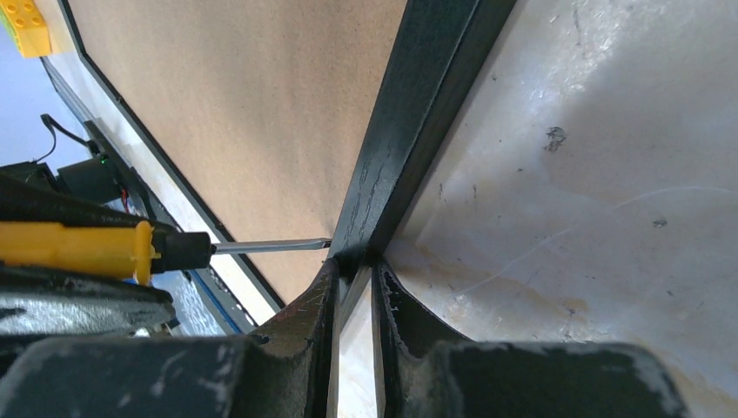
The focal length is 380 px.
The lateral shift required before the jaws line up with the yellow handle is 6.9 cm to the left.
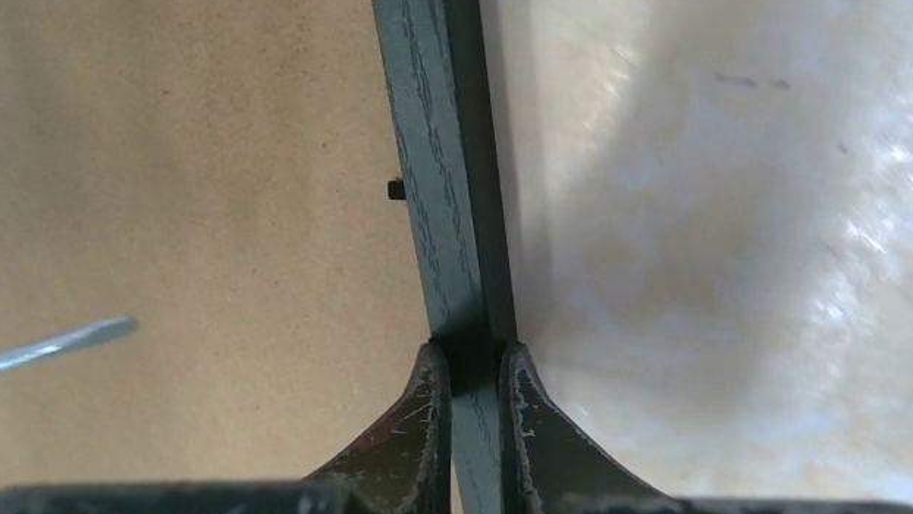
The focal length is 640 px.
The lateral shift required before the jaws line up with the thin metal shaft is 11.9 cm to the left.
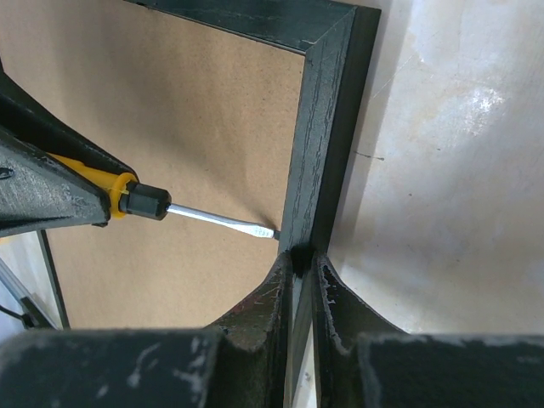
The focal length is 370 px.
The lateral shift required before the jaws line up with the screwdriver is 6.6 cm to the left.
